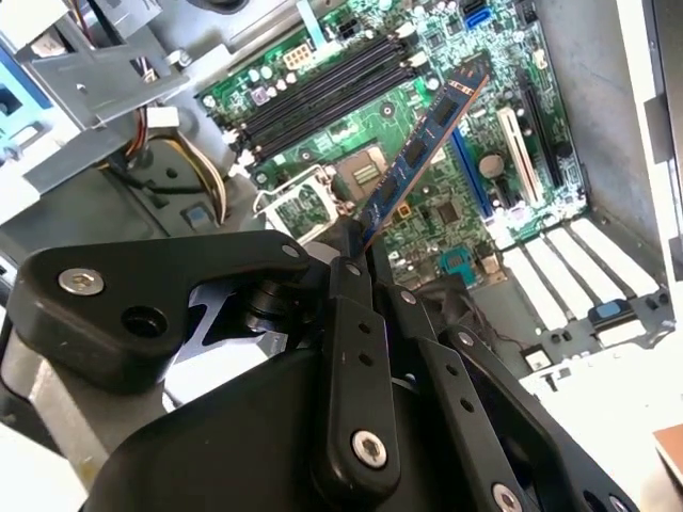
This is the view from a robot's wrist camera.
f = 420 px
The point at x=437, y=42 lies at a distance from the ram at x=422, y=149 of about 20.4 cm.
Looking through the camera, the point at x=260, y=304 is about 10.8 cm away.
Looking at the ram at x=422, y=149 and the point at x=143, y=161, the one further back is the point at x=143, y=161.
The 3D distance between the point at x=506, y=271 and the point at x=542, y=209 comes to 6.4 cm.
